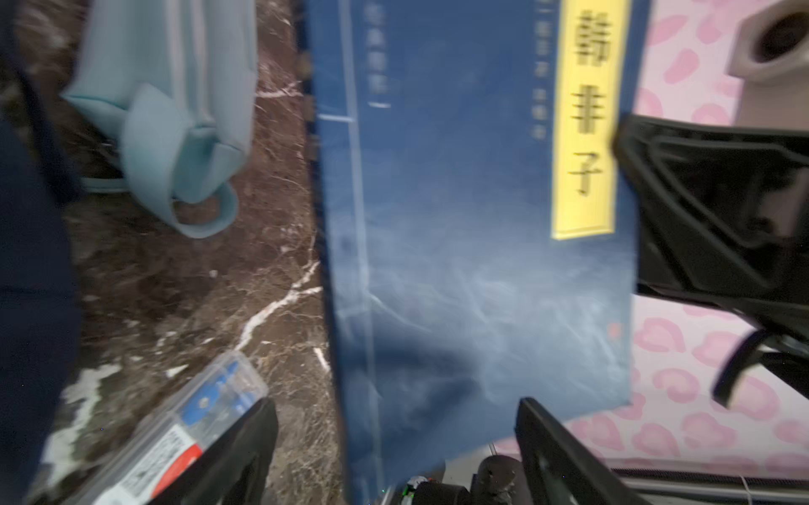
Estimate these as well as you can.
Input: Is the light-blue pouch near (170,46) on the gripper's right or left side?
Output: left
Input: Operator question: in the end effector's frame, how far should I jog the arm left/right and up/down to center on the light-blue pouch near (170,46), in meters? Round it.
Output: left 0.13 meters, up 0.12 meters
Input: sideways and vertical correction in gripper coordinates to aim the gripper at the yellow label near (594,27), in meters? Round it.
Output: right 0.08 meters, up 0.11 meters
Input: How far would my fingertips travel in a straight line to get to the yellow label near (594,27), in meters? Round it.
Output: approx. 0.15 meters
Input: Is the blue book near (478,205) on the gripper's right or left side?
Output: right
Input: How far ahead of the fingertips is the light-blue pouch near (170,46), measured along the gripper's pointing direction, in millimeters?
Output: approx. 142 millimeters
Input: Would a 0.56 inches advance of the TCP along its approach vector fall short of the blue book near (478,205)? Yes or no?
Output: yes
